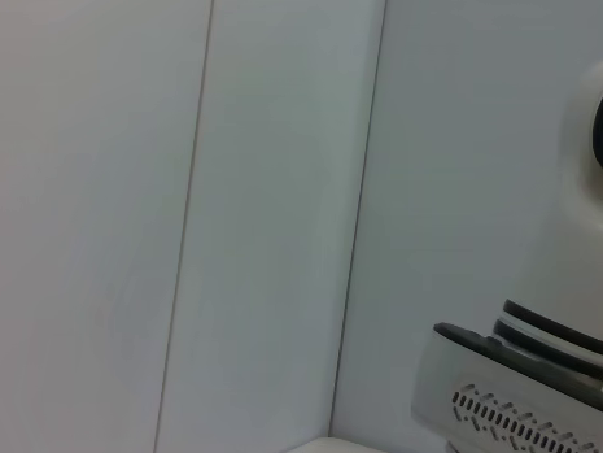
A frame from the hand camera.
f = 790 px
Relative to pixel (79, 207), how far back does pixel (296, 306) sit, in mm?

345 mm

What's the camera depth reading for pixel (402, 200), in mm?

1042 mm

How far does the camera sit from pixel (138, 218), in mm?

669 mm

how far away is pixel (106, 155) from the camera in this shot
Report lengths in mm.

626 mm

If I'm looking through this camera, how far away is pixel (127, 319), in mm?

676 mm

